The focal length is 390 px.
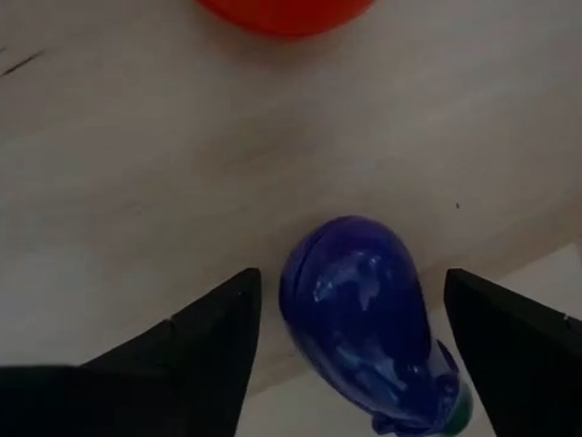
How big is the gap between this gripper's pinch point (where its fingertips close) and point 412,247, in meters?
0.023

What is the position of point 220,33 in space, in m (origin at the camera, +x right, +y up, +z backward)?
(-0.018, 0.046, -0.100)

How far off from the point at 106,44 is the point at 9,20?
21 millimetres

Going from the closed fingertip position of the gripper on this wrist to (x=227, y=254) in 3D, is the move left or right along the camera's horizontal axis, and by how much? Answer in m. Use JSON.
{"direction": "left", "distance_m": 0.035}

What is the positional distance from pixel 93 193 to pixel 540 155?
12.7cm

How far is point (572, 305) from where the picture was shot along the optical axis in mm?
124

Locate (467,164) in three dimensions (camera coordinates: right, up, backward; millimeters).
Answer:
(52, 16, -111)

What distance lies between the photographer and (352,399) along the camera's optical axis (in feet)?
0.313

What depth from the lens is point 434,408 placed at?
9.4cm

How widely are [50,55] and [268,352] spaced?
9.6 centimetres

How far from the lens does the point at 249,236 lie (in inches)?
4.32

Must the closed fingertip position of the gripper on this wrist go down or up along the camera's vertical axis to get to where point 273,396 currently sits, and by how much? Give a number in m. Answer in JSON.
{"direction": "down", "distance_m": 0.034}

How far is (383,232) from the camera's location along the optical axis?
0.095 m

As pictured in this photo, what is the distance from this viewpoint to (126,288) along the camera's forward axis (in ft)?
0.359

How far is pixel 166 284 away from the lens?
0.110 metres

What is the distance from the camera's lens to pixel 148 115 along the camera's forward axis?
0.102 meters

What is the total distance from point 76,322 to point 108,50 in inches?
2.81

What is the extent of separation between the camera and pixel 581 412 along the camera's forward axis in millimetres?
56

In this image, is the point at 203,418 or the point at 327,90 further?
the point at 327,90

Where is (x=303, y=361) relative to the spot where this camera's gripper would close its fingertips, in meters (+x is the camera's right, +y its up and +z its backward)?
(-0.014, -0.023, -0.010)

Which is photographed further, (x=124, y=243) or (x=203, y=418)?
(x=124, y=243)

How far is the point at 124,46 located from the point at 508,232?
0.389ft

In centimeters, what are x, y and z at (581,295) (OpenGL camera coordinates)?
(9.7, -2.6, -12.3)

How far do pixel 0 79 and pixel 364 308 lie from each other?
101 mm
